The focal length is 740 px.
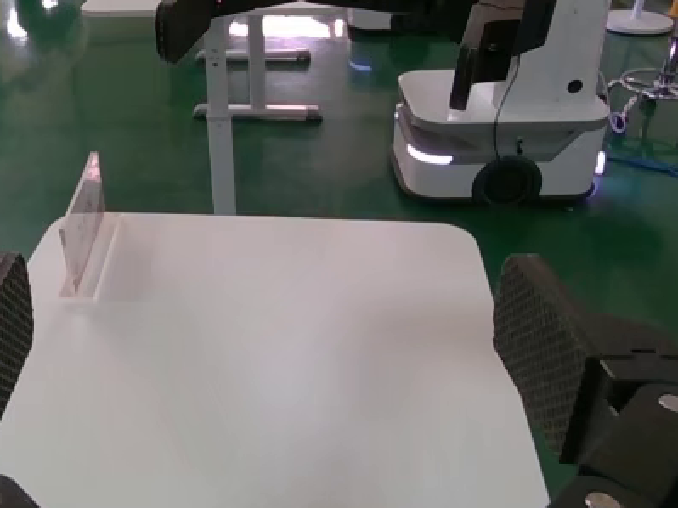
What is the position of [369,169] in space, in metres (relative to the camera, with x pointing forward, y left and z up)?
(2.611, -0.096, 0.295)

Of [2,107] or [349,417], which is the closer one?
[349,417]

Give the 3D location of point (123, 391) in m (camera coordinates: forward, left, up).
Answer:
(0.707, 0.212, -0.136)

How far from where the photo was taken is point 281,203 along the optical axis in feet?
7.78

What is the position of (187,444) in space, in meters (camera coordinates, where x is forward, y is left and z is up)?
(0.666, 0.139, -0.174)

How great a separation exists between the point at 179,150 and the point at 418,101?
91.4cm

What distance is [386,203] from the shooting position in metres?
2.43

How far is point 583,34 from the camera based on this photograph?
207.2 cm

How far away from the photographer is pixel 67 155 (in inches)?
101.44

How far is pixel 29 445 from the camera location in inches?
25.16

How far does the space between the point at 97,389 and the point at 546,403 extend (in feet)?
2.08

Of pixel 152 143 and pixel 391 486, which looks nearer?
pixel 391 486

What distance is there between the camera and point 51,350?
2.420ft

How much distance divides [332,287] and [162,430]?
0.28 m

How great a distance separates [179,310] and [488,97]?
1.64 m

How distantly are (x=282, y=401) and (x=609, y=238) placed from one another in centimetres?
174.4

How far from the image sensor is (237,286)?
33.88 inches

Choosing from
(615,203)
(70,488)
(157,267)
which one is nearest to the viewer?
(70,488)

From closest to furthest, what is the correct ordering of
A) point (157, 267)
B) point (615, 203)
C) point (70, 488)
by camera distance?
point (70, 488)
point (157, 267)
point (615, 203)

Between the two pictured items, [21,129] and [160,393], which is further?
[21,129]

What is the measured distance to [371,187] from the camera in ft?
8.23

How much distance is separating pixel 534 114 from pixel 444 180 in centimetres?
32.3

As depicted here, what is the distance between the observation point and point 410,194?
2484 mm
